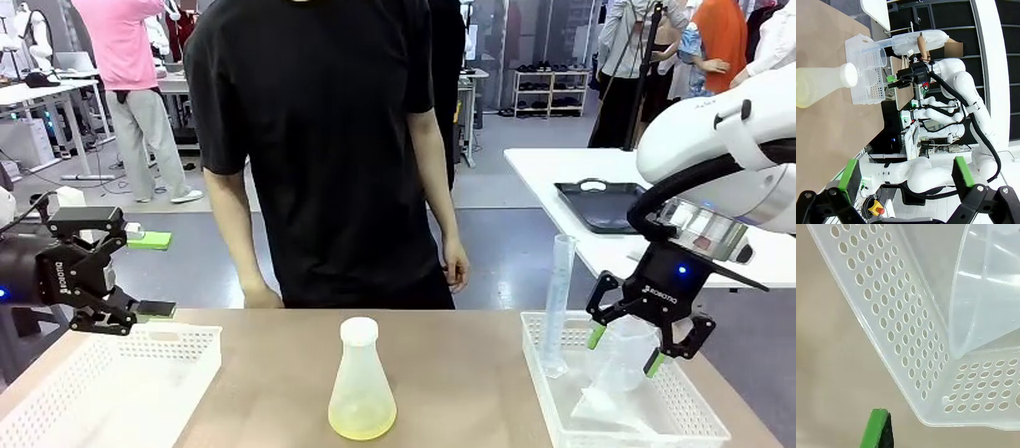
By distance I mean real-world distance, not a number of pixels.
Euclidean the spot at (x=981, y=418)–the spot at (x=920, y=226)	15.7 cm
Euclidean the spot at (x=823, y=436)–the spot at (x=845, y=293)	39.9 cm
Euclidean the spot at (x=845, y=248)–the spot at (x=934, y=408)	14.7 cm
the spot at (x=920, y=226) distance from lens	25.3 cm
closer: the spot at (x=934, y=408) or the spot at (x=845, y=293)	The spot at (x=845, y=293)
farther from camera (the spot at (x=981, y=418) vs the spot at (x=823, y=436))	The spot at (x=823, y=436)
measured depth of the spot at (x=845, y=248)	22.1 cm
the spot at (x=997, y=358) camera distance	28.9 cm
